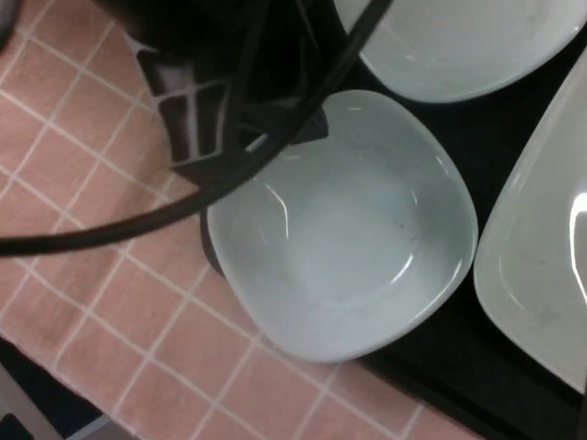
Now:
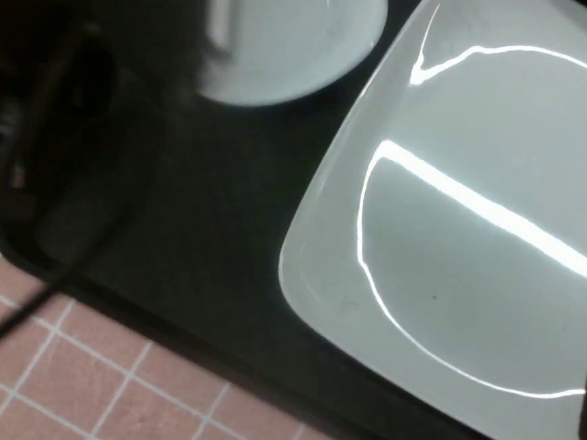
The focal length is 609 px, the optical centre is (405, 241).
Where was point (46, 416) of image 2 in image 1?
[245, 429]
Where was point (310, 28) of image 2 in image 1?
[503, 18]
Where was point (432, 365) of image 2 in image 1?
out of view
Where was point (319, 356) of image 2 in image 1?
[522, 377]
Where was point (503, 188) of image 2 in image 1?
out of view
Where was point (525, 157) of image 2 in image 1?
out of view
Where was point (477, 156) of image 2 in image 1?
out of view
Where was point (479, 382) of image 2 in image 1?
out of view
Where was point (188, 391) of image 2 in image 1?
[382, 410]
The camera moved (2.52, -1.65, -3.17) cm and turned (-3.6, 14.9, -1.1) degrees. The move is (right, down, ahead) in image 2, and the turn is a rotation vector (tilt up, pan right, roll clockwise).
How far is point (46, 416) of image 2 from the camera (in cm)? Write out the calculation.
Same point in image 1: (245, 429)
Lens distortion: small
Without the rotation = (245, 429) rotated by (3.6, -14.9, 1.1) degrees = (60, 401)
Shift in y = 401 − 416 = -15 px
Pixels from centre = 401 − 241 = 160 px
Depth = (focal length × move down − pixels from centre × move ahead) ÷ shift = (609 × (-1.65) − 160 × (-3.17)) ÷ (-15) = (-1004.85 − (-507.2)) ÷ (-15) = -497.65 ÷ (-15) = 33.2 cm
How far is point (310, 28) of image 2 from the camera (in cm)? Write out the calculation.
Same point in image 1: (503, 18)
Lens distortion: small
Without the rotation = (503, 18) rotated by (3.6, -14.9, 1.1) degrees = (349, -24)
Shift in y = -24 − 28 = -52 px
Pixels from centre = -24 − 241 = -265 px
Depth = (focal length × move down − pixels from centre × move ahead) ÷ shift = (609 × (-1.65) − (-265) × (-3.17)) ÷ (-52) = (-1004.85 − 840.05) ÷ (-52) = -1844.9 ÷ (-52) = 35.5 cm
